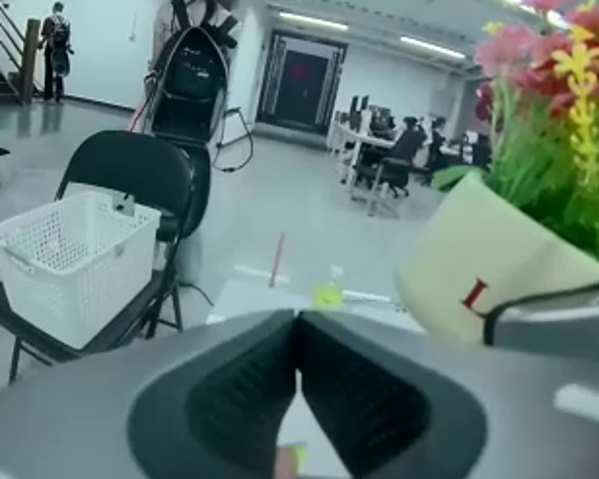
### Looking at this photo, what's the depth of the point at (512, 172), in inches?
5.1 inches

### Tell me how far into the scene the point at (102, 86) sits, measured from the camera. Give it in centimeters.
368.2 centimeters

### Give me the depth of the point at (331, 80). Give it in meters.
4.224 meters

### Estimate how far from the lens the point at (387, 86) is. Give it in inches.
167.0 inches

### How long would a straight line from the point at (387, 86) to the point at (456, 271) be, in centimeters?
498.6 centimeters

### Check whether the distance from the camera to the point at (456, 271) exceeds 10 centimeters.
Yes

